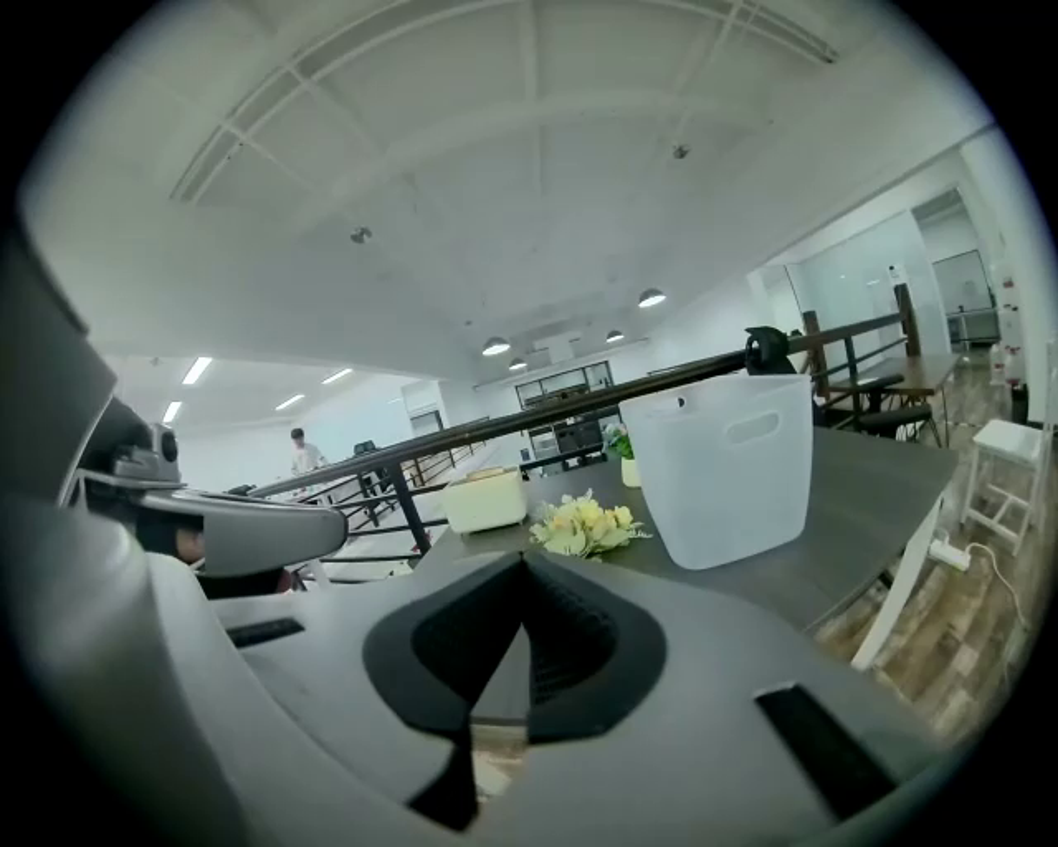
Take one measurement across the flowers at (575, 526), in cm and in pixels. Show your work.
True span: about 19.0 cm
Opposite edges: (531, 535), (634, 516)
Apparent span = sqrt((634 - 531)^2 + (535 - 516)^2) = 105 px
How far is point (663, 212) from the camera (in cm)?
279.8
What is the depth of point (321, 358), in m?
2.21
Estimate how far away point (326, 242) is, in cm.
184.7
